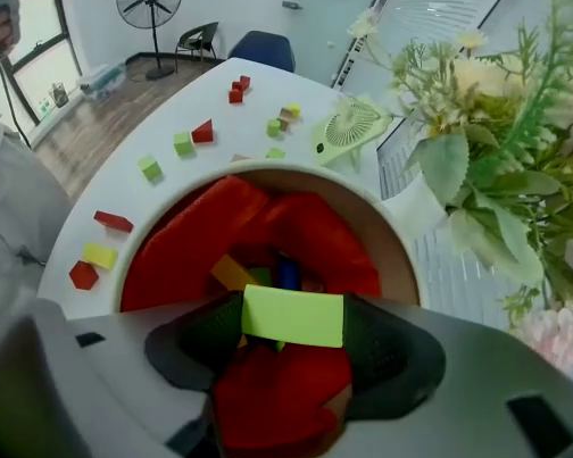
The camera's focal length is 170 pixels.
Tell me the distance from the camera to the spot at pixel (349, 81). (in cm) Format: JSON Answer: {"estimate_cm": 93.7}
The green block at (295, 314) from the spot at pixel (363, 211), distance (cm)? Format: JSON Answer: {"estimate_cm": 8.5}
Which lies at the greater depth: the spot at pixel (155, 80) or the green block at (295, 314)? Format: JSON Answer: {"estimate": "spot at pixel (155, 80)"}
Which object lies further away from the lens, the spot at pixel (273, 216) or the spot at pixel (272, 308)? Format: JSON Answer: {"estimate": "spot at pixel (273, 216)"}
